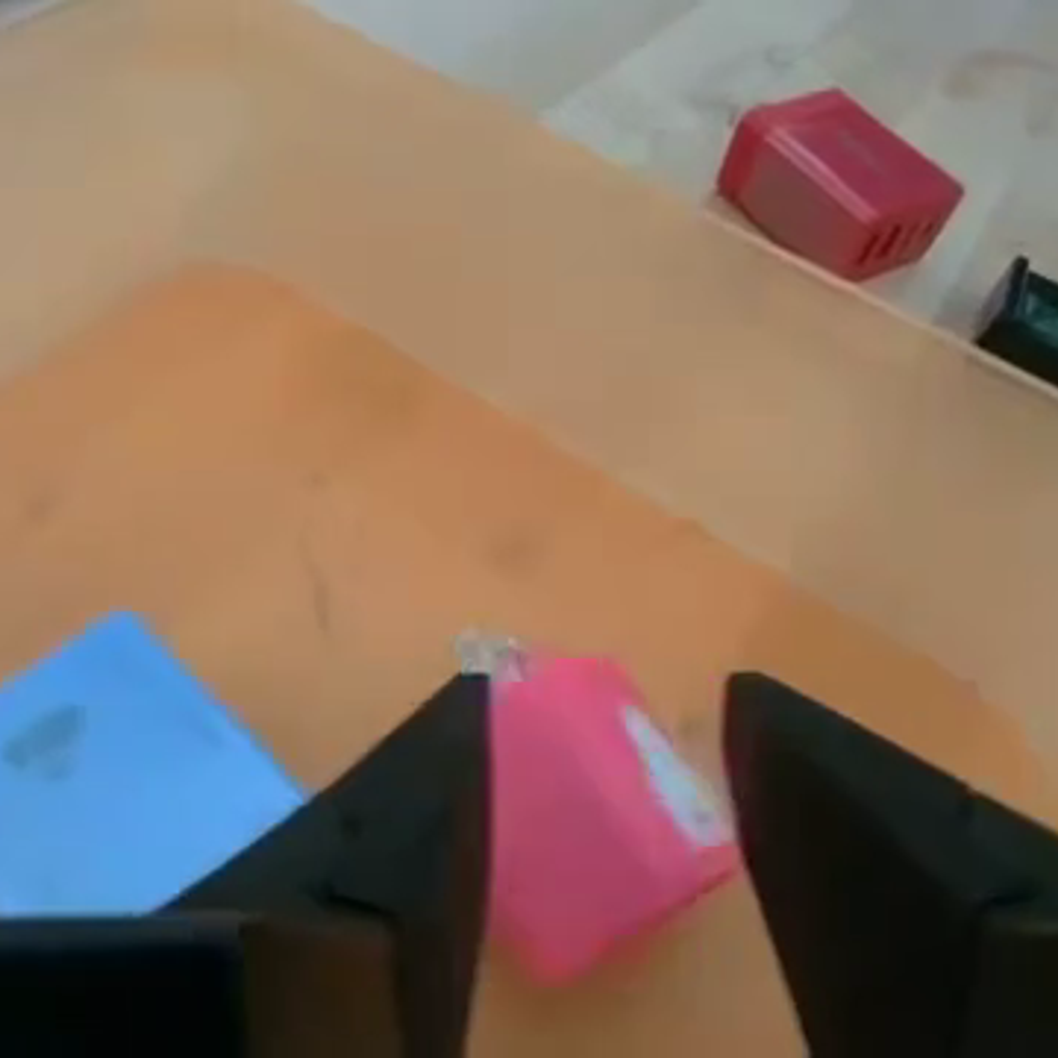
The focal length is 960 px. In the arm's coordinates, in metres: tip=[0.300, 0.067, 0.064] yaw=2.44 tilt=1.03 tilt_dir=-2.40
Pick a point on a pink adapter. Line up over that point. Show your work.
Pink adapter: pixel (580, 809)
Spot straight below the gripper: (537, 822)
Error right in the image ≈ 0.006 m
Error up in the image ≈ 0.002 m
Image right, in the arm's axes = (cos(yaw), sin(yaw)) = (cos(2.44), sin(2.44)) = (-0.764, 0.645)
Image up, in the arm's axes = (-sin(yaw), cos(yaw)) = (-0.645, -0.764)
Move = error right × image right + error up × image up = 0.006 × (-0.764, 0.645) + 0.002 × (-0.645, -0.764) = (-0.006, 0.002) m
Target = tip + move = (0.300, 0.067) + (-0.006, 0.002) = (0.294, 0.069) m
Distance to move = √((-0.006)² + 0.002²) = 0.006 m
Already lined up (within 0.02 m)? 0.006 < 0.02, so yes
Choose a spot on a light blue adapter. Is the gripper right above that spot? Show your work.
Light blue adapter: pixel (86, 780)
Spot straight below the gripper: (537, 822)
Error right in the image ≈ -0.064 m
Error up in the image ≈ 0.005 m
Image right, in the arm's axes = (cos(yaw), sin(yaw)) = (cos(2.44), sin(2.44)) = (-0.764, 0.645)
Image up, in the arm's axes = (-sin(yaw), cos(yaw)) = (-0.645, -0.764)
Move = error right × image right + error up × image up = -0.064 × (-0.764, 0.645) + 0.005 × (-0.645, -0.764) = (0.046, -0.045) m
Target = tip + move = (0.300, 0.067) + (0.046, -0.045) = (0.346, 0.022) m
Distance to move = √(0.046² + (-0.045)²) = 0.064 m
Lined up (within 0.02 m)? 0.064 ≥ 0.02, so no
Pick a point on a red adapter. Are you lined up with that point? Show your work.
Red adapter: pixel (836, 177)
Spot straight below the gripper: (537, 822)
Error right in the image ≈ 0.089 m
Error up in the image ≈ 0.195 m
Image right, in the arm's axes = (cos(yaw), sin(yaw)) = (cos(2.44), sin(2.44)) = (-0.764, 0.645)
Image up, in the arm's axes = (-sin(yaw), cos(yaw)) = (-0.645, -0.764)
Move = error right × image right + error up × image up = 0.089 × (-0.764, 0.645) + 0.195 × (-0.645, -0.764) = (-0.194, -0.092) m
Target = tip + move = (0.300, 0.067) + (-0.194, -0.092) = (0.106, -0.025) m
Distance to move = √((-0.194)² + (-0.092)²) = 0.215 m
Lined up (within 0.02 m)? 0.215 ≥ 0.02, so no
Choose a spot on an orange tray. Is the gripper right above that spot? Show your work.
Orange tray: pixel (980, 559)
Spot straight below the gripper: (537, 822)
Error right in the image ≈ 0.093 m
Error up in the image ≈ 0.063 m
Image right, in the arm's axes = (cos(yaw), sin(yaw)) = (cos(2.44), sin(2.44)) = (-0.764, 0.645)
Image up, in the arm's axes = (-sin(yaw), cos(yaw)) = (-0.645, -0.764)
Move = error right × image right + error up × image up = 0.093 × (-0.764, 0.645) + 0.063 × (-0.645, -0.764) = (-0.112, 0.012) m
Target = tip + move = (0.300, 0.067) + (-0.112, 0.012) = (0.188, 0.079) m
Distance to move = √((-0.112)² + 0.012²) = 0.113 m
Lined up (within 0.02 m)? 0.113 ≥ 0.02, so no
